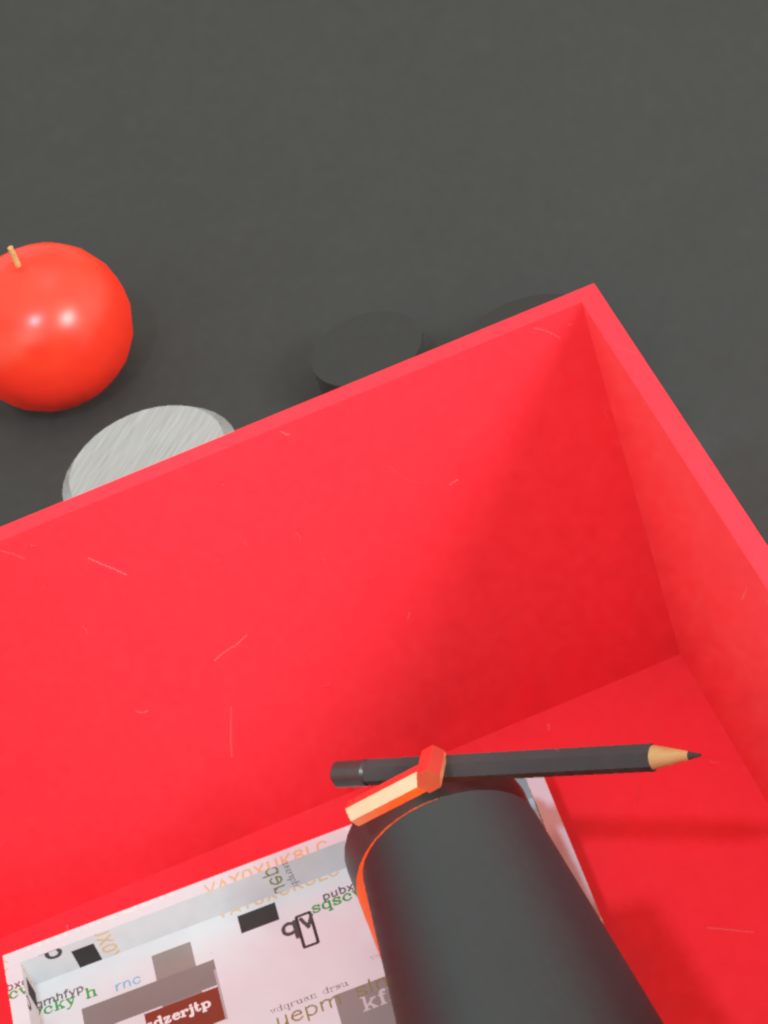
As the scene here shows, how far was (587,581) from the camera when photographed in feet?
2.939

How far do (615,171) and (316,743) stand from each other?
37.7 cm

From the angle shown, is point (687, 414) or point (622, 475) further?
point (687, 414)

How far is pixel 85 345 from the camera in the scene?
1.106 metres

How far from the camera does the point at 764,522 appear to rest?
3.192 ft

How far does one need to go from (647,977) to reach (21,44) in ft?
2.508

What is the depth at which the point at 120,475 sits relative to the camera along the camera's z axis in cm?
90.1

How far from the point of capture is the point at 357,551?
33.78 inches

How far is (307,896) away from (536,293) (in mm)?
336

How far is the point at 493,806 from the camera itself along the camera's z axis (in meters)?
0.722

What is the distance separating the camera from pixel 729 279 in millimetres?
1087

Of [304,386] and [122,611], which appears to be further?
[304,386]

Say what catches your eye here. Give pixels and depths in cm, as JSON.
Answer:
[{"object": "hex key", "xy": [399, 788], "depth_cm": 80.2}]

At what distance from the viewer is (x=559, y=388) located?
841mm

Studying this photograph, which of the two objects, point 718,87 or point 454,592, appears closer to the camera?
point 454,592

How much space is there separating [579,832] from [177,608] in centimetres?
16.1

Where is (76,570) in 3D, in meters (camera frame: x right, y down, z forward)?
(-0.100, 0.019, 0.829)

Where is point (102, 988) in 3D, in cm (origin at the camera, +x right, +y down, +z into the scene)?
(-9.8, 16.5, 88.4)
